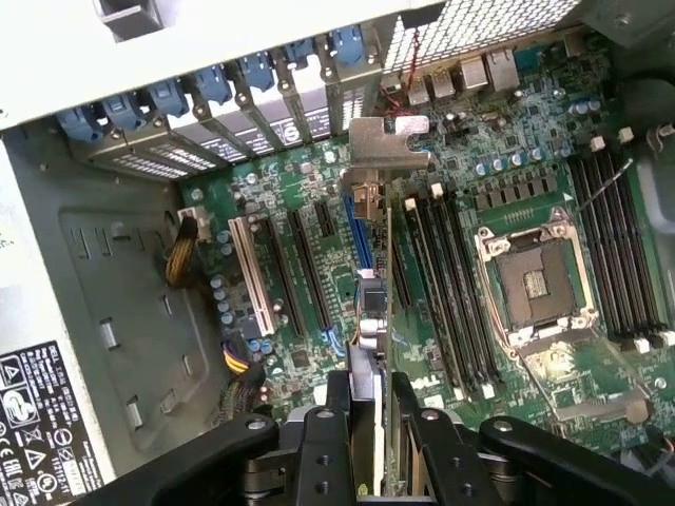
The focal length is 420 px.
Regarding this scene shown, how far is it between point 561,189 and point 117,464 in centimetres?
31.4

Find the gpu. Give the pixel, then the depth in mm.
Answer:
(377,317), 151 mm

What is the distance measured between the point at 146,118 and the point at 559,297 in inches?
11.41

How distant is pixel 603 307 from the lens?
303 millimetres

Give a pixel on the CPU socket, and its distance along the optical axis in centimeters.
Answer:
(538,278), 30.2 centimeters

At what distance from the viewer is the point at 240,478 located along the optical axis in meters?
0.094

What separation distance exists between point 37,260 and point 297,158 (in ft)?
0.594

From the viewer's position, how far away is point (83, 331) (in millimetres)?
170

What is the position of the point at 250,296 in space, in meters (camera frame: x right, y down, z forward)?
(-0.061, 0.027, 0.293)

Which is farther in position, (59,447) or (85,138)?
(85,138)

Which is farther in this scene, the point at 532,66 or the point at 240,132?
the point at 532,66

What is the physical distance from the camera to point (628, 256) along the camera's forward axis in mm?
299

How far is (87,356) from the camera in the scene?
168mm

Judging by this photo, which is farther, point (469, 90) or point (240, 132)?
point (469, 90)

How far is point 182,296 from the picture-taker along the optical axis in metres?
0.272

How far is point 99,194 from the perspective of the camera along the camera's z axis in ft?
0.687

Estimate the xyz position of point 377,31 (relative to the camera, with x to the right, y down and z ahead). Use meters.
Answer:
(0.018, -0.101, 0.184)

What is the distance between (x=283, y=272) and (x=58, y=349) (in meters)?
0.158

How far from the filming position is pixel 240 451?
0.092 m
